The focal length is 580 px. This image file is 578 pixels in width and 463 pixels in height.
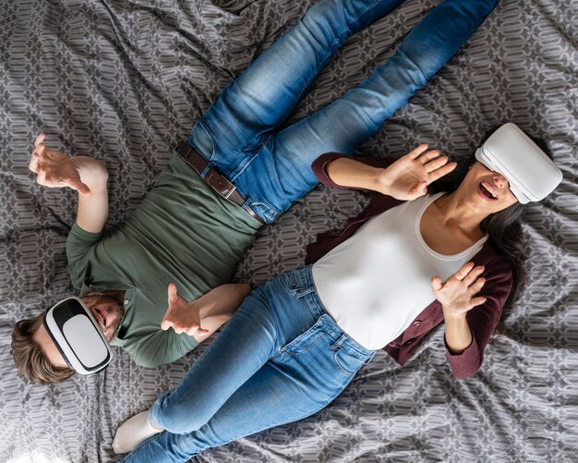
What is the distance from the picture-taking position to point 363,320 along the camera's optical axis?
146 centimetres

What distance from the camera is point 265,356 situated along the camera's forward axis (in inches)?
60.3

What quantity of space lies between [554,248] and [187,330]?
96 centimetres

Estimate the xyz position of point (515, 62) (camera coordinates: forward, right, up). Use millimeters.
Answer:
(1582, 614, 457)

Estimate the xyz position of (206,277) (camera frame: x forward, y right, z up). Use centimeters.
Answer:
(169, -24, -13)

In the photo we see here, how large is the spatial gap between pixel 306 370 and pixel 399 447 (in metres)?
0.36

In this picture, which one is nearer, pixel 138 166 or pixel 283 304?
pixel 283 304

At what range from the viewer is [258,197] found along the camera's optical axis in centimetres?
168

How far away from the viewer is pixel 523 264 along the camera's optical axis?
1562mm

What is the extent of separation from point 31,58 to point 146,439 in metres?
1.24

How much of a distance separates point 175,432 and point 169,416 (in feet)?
0.18

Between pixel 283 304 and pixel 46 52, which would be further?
pixel 46 52

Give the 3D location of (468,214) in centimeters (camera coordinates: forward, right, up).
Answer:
(142, 44, 4)

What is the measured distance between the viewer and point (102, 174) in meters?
1.57

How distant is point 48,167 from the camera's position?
143 cm

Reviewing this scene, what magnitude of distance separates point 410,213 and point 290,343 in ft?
1.51

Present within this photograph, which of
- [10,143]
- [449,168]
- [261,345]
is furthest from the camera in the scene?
[10,143]

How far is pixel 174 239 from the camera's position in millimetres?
1678

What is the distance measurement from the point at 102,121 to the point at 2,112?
1.02 ft

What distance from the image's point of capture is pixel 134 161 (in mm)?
1845

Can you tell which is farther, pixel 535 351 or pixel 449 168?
pixel 535 351

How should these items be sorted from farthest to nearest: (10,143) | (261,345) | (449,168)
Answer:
(10,143), (261,345), (449,168)

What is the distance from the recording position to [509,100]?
1587 mm
